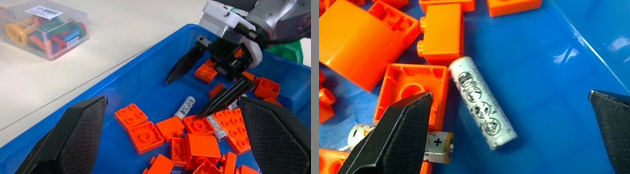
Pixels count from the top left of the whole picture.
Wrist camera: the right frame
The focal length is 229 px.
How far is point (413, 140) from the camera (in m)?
0.079
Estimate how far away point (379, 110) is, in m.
0.112
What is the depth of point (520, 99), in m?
0.122
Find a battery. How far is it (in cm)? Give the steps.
Position in the image: (482, 102)
Edge pixels: (457, 60), (504, 143)
Size in the image = √((504 - 457)² + (143 - 60)²) = 95 px
Actual size ≈ 5.0 cm
Distance = focal length · actual size / size in the image = 229 · 5.0 / 95 = 12.1 cm
